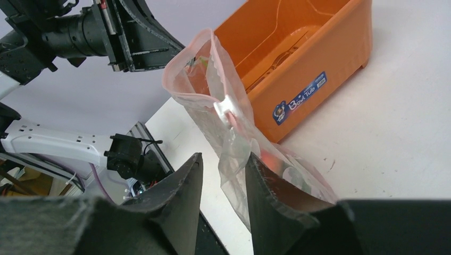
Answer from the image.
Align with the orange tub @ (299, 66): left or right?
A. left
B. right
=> B.
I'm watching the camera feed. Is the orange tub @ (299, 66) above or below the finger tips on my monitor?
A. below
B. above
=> B.
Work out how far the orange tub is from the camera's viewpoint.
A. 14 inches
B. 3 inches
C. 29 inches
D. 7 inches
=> A.
